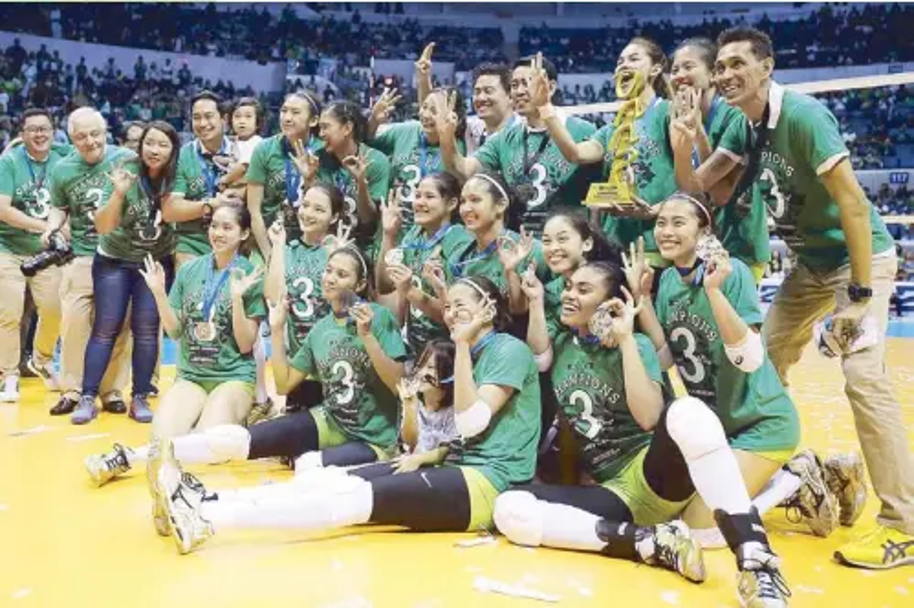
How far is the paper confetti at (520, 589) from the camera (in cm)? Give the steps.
Edge pixels: (472, 581), (559, 600)
Physical size ≈ 27.0 cm
Size in the image = √((559 − 472)² + (600 − 581)²) = 89 px
Focal length ≈ 880 px
Distance from the camera = focal length × physical size ÷ size in the image = 880 × 27.0 ÷ 89 = 267.0 cm
